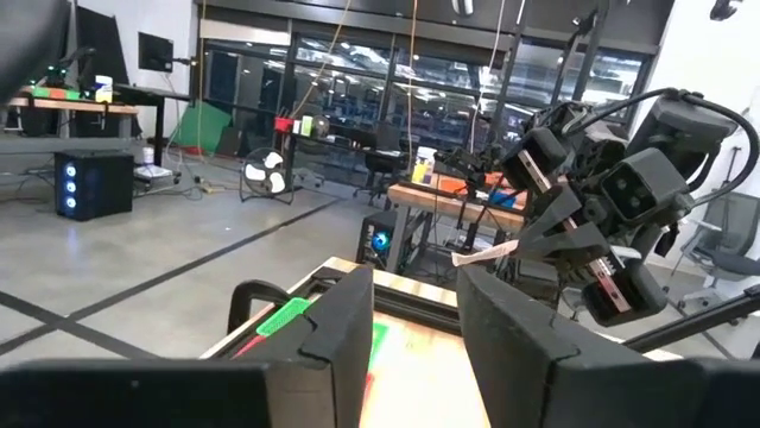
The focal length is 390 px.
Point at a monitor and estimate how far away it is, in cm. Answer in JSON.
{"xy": [157, 46], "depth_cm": 353.8}
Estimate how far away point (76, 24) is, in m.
3.827
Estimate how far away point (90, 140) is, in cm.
314.2
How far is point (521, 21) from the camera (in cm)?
420.2
